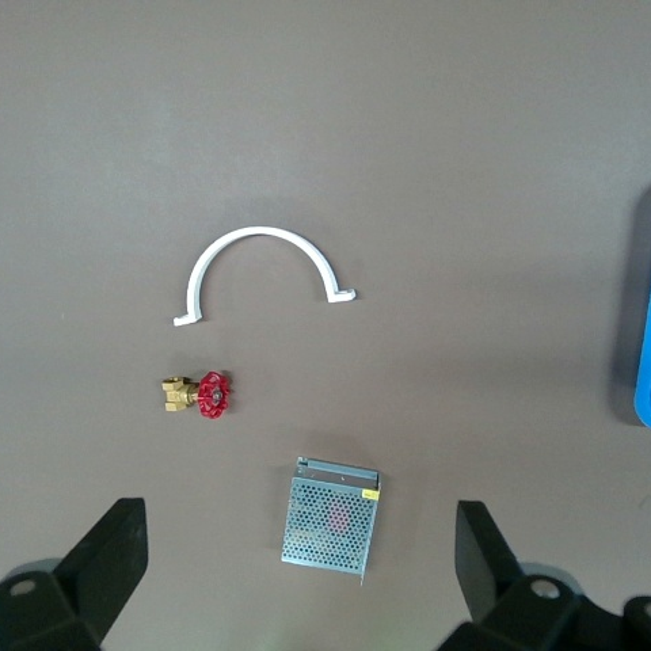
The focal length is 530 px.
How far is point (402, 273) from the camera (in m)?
0.568
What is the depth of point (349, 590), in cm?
65.4
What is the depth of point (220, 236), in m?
0.575
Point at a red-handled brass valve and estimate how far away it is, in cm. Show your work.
Position in the image: (210, 392)
Opposite edges: (165, 402), (228, 393)
Size in the image = √((228 − 165)² + (402 − 393)²) = 64 px
True size ≈ 7.4 cm
Depth = focal length × true size / size in the image = 530 × 7.4 / 64 = 61.3 cm
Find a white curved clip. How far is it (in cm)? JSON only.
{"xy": [337, 294], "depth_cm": 55.5}
